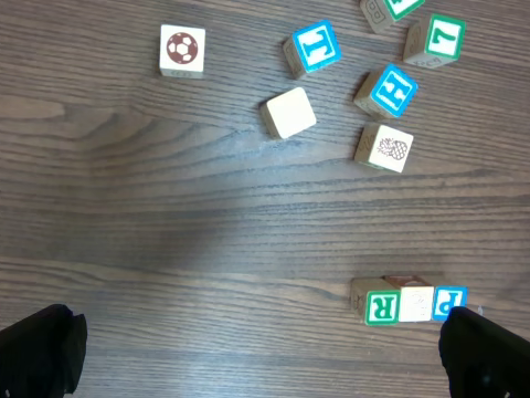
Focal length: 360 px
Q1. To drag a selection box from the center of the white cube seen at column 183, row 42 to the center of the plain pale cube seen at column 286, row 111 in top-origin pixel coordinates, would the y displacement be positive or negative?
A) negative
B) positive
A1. B

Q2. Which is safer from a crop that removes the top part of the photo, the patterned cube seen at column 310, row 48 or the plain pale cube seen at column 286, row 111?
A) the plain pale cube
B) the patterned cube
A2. A

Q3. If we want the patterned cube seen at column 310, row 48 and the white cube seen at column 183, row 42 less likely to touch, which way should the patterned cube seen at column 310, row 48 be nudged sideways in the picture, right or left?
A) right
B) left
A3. A

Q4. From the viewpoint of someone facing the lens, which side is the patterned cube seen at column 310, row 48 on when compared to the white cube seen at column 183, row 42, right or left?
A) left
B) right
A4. A

